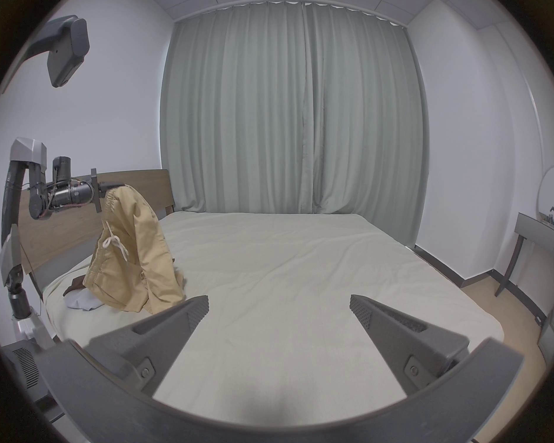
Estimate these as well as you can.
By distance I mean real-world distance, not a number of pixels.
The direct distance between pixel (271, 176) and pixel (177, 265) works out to 107.8 centimetres.
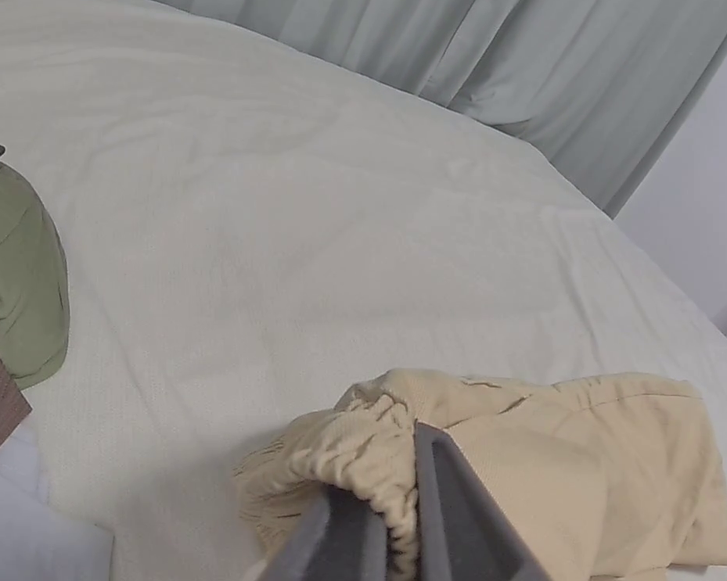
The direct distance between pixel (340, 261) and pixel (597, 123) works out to 163.6 centimetres.
